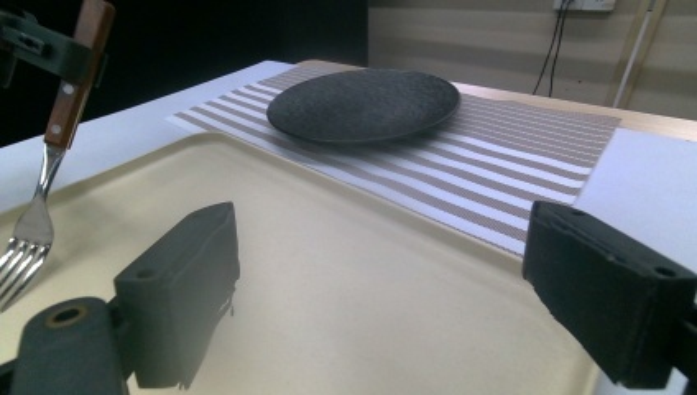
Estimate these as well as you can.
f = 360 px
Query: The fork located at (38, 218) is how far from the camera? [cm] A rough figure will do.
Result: 25cm
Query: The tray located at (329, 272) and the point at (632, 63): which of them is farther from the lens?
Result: the point at (632, 63)
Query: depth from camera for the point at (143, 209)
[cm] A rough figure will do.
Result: 29cm
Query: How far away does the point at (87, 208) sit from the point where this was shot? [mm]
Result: 299mm
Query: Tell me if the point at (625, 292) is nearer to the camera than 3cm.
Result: no
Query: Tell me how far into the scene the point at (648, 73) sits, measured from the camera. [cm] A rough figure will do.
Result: 116cm
